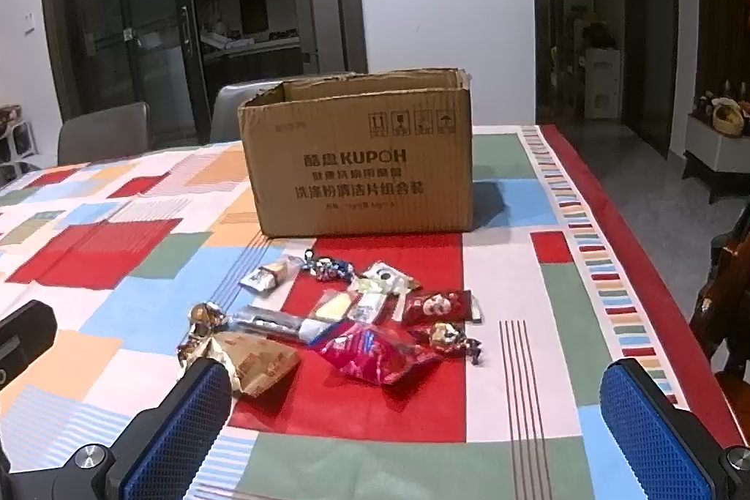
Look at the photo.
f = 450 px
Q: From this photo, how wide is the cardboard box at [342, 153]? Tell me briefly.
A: 9.1 in
